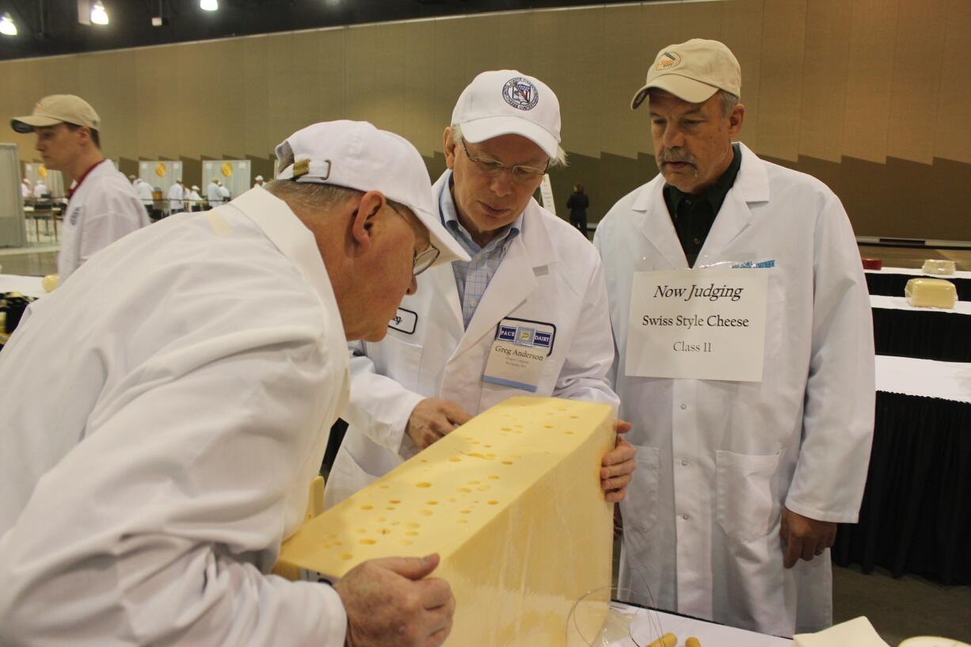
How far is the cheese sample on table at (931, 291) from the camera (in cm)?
421.5
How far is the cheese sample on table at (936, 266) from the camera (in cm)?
539.5
